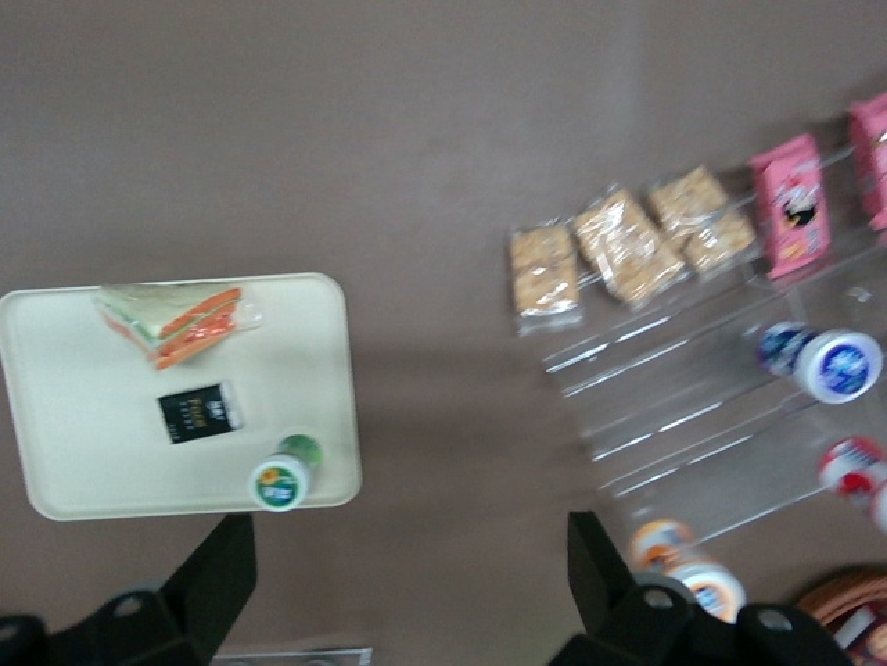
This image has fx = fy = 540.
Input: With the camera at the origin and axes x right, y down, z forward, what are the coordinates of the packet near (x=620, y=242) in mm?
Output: (173, -93, 540)
